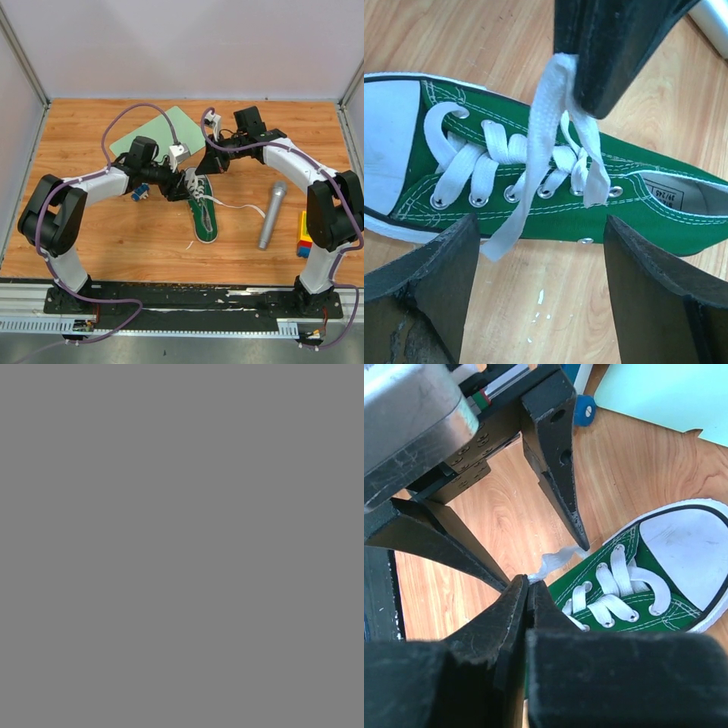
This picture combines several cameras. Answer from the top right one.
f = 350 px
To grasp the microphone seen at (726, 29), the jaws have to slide right.
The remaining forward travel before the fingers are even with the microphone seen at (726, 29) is 197 millimeters.
